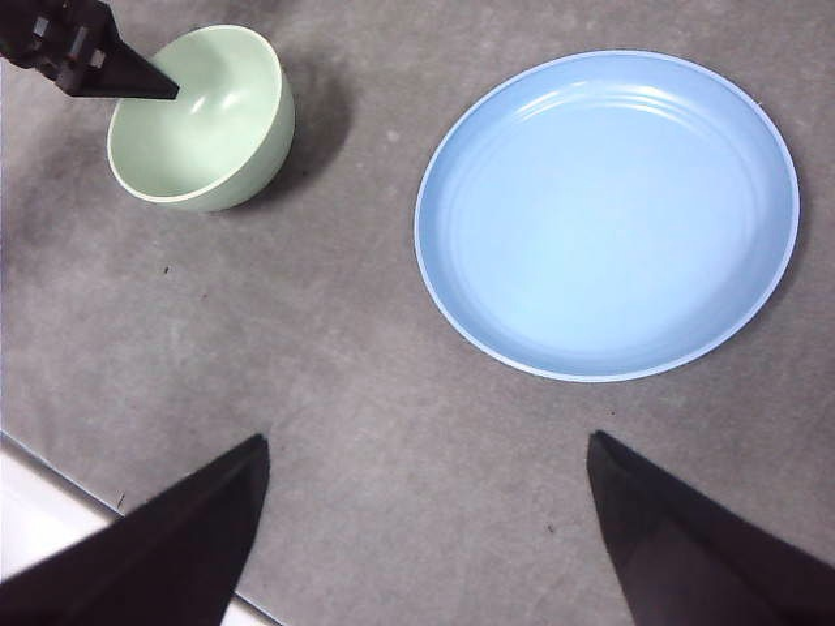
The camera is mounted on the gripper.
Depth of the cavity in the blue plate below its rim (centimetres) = 2.1
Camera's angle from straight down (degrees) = 26
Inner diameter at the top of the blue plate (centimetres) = 18.4
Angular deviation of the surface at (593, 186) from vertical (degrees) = 89
